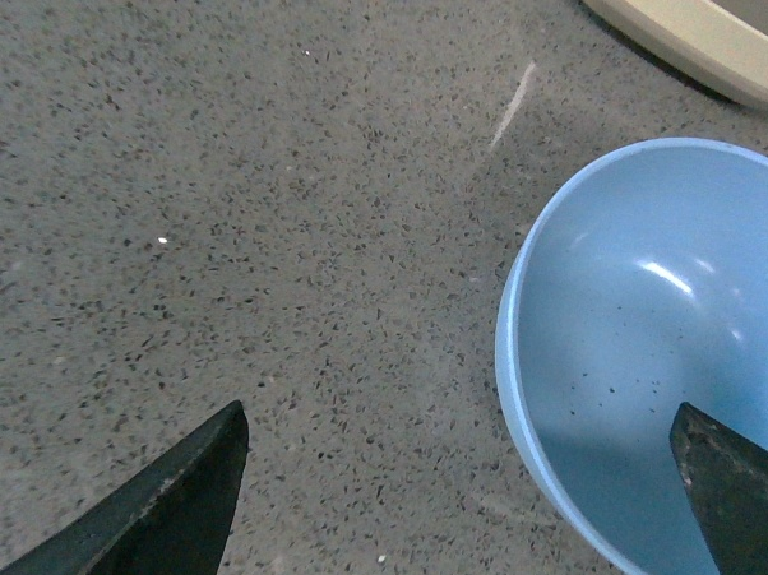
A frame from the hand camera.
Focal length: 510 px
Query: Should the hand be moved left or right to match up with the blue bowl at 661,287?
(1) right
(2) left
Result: 1
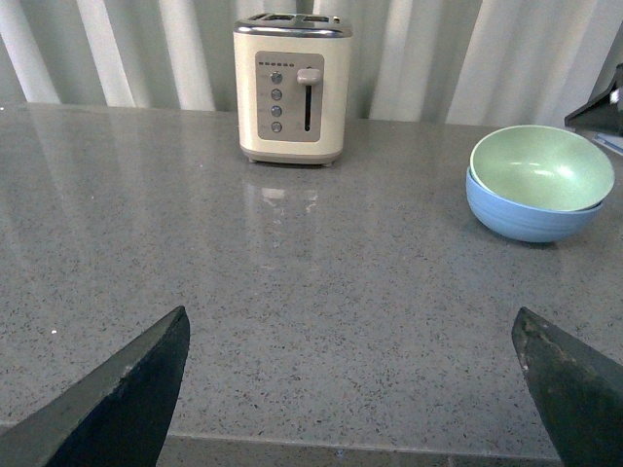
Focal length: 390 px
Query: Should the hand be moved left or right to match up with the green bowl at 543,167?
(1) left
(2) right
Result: 2
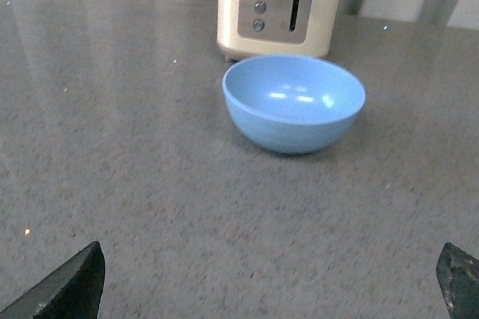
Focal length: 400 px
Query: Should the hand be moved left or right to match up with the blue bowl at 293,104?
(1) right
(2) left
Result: 1
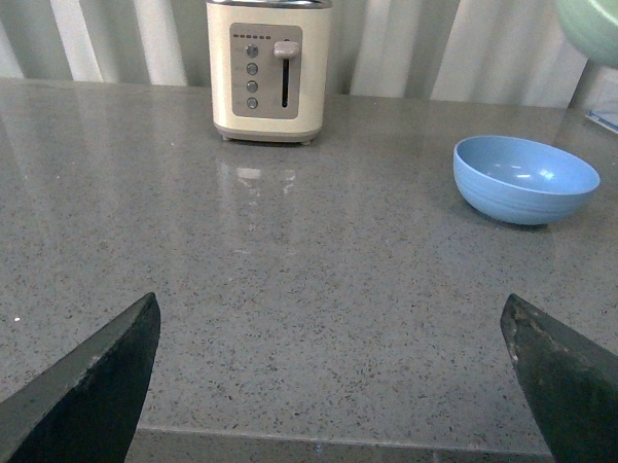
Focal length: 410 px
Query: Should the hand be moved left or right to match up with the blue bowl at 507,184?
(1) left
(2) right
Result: 2
